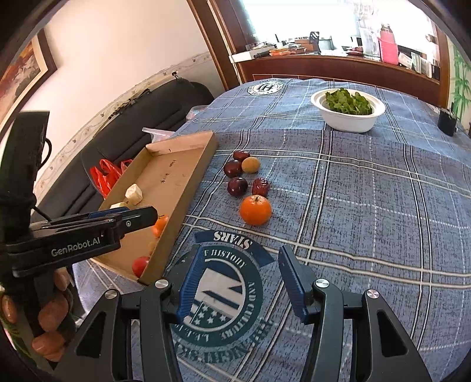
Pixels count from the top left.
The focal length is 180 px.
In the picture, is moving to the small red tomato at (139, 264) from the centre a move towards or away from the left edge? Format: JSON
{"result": "towards"}
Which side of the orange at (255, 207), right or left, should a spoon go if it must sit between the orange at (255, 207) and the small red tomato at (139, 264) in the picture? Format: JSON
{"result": "left"}
